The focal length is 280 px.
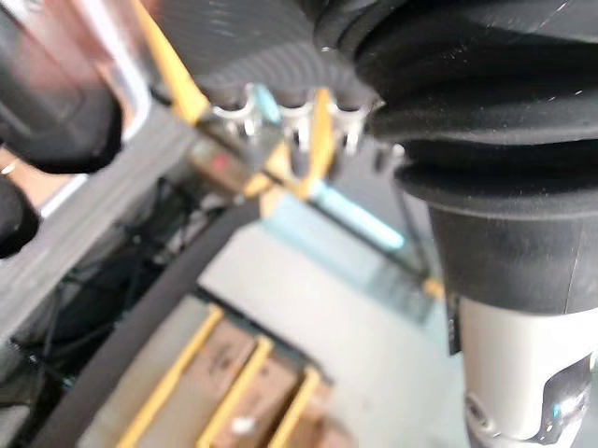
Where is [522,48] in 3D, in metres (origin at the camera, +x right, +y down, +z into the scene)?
(0.038, -0.033, 0.050)

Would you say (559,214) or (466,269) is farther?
(466,269)

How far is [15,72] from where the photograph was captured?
0.696ft

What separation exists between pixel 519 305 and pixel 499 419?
0.163 ft

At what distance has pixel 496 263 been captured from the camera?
7.3cm

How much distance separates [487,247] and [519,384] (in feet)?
0.164

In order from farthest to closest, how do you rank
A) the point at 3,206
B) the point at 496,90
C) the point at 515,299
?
the point at 3,206 > the point at 515,299 > the point at 496,90

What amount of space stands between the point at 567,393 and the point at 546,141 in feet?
0.274

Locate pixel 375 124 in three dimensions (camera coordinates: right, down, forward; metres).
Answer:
(0.017, -0.028, 0.072)

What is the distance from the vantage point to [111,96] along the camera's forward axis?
12.01 inches

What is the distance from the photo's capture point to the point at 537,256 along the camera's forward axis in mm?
66

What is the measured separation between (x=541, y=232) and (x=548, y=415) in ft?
0.223

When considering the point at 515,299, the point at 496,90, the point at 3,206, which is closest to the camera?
the point at 496,90

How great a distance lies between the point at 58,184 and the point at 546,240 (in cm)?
43.2

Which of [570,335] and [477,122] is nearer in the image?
[477,122]

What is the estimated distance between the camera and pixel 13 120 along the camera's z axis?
0.758 ft

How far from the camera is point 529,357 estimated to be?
82 mm

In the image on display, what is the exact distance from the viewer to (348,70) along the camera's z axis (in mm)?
86

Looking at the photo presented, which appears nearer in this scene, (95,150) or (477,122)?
(477,122)

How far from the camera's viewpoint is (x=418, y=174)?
0.074 metres

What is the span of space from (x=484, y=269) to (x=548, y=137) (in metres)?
0.038

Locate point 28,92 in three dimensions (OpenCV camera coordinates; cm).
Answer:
(-23.0, -11.6, 22.9)

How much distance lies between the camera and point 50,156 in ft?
0.918
